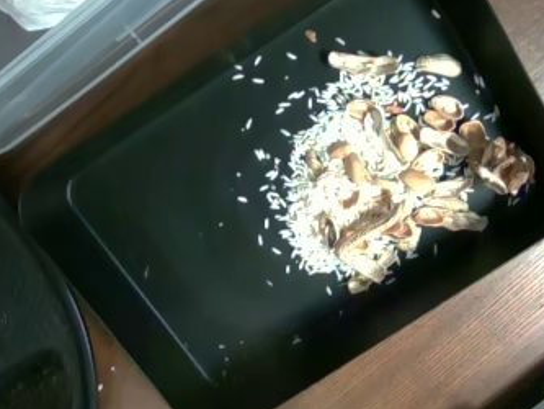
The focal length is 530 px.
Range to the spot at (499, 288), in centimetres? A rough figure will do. It's 34 centimetres away.
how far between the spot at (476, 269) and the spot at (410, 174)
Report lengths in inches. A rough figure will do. Around 3 inches.
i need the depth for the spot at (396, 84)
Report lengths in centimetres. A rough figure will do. About 31 centimetres.
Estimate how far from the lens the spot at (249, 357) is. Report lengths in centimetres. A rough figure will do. It's 36 centimetres away.
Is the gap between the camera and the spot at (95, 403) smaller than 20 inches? Yes
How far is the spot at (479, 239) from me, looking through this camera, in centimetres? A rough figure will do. The depth is 33 centimetres.
